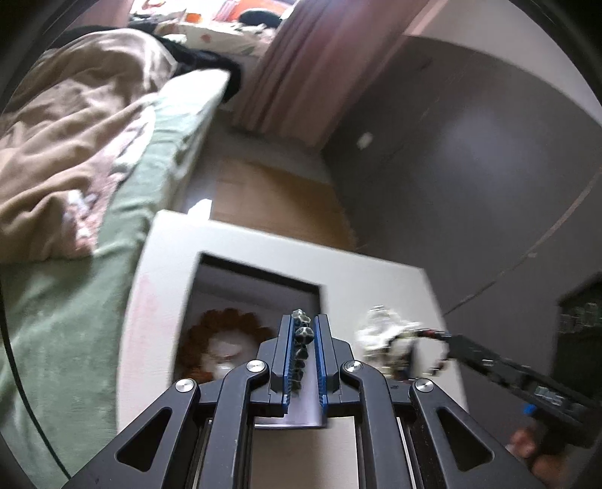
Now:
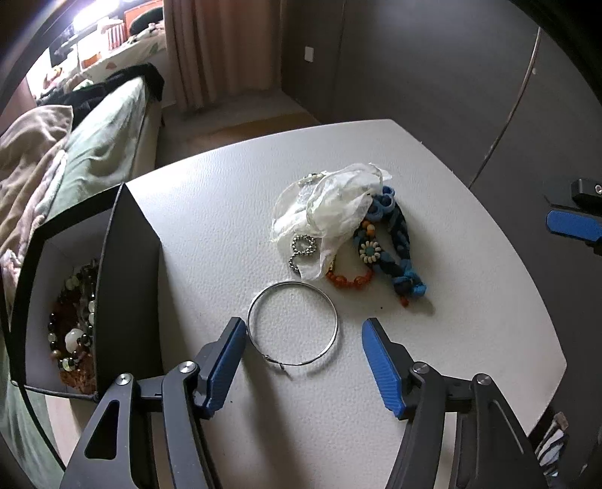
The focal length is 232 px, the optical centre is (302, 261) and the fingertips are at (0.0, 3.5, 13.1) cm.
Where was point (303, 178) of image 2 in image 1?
[375, 312]
